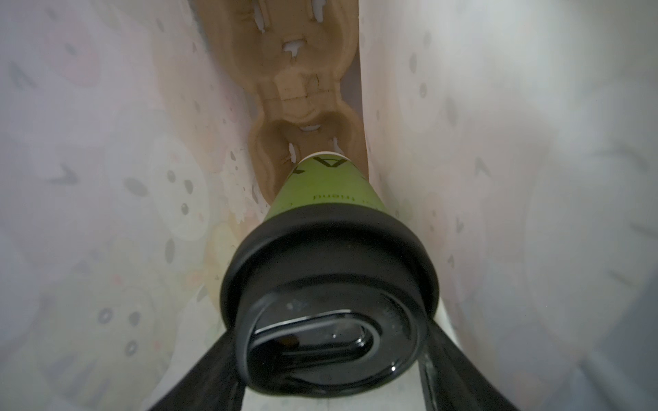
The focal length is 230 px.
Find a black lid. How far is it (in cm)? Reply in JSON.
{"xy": [330, 287], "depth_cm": 6.9}
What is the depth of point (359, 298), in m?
0.073
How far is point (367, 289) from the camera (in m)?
0.070
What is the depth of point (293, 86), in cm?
18.8
